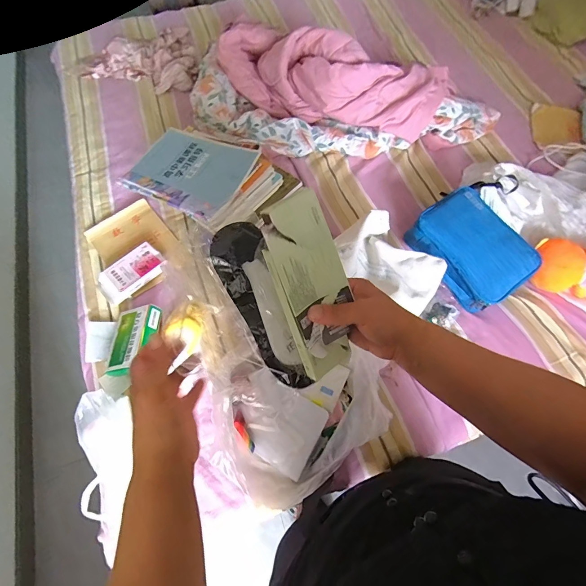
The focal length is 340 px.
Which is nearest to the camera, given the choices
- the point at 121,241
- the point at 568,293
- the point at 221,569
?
the point at 221,569

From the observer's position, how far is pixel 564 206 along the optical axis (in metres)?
0.88

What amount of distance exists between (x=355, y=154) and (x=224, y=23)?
2.895 feet

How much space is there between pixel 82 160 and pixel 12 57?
162.6 centimetres

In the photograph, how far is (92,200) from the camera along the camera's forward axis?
1.01 m

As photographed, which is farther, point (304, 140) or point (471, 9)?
point (471, 9)

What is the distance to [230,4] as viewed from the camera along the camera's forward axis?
143.4 cm

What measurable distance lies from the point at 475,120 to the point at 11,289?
1.98 meters

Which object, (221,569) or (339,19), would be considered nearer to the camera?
(221,569)

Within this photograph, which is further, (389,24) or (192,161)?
(389,24)

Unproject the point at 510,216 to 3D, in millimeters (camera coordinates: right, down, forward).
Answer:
(552, -194, 865)

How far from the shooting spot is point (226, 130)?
1.02 m

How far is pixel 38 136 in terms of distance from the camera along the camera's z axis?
197.1cm

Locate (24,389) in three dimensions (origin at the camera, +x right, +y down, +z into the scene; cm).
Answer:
(-103.9, 37.3, 131.7)

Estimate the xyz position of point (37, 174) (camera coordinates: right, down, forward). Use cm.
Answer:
(-140.1, -65.2, 186.7)

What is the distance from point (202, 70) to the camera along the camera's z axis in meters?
1.12

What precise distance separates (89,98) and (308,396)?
1.27m

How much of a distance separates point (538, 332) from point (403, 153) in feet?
2.03

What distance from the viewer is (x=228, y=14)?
140.4cm

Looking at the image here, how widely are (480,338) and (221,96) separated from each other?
3.197 feet

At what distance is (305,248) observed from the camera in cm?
31.8

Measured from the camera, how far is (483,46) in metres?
1.34

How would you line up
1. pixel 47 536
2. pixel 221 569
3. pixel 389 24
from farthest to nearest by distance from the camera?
1. pixel 389 24
2. pixel 47 536
3. pixel 221 569
